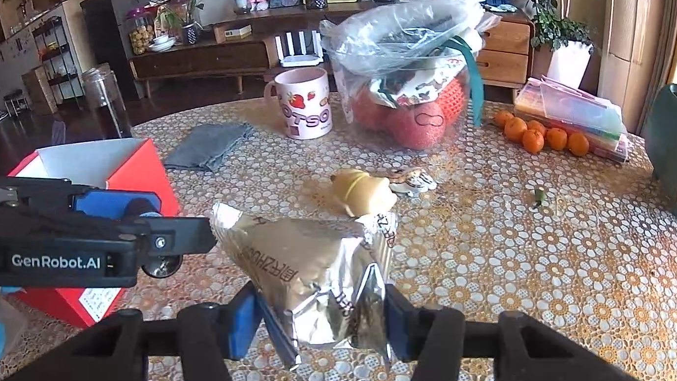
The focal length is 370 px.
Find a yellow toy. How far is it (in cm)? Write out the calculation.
Location: (361, 193)
Edge pixels: (334, 195), (389, 187)
Apparent size = √((389 - 334)² + (195 - 187)²) = 56 px
Physical size ≈ 5.9 cm
Distance from the camera = focal length × physical size / apparent size = 370 × 5.9 / 56 = 39.0 cm
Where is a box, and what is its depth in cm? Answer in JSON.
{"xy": [145, 171], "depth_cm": 37.9}
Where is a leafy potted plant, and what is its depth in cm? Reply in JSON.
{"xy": [564, 44], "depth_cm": 121.4}
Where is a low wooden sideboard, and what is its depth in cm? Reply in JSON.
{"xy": [506, 55], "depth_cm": 138.3}
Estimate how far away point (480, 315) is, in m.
0.279
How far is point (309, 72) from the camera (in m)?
0.554
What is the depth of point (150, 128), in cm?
69.4
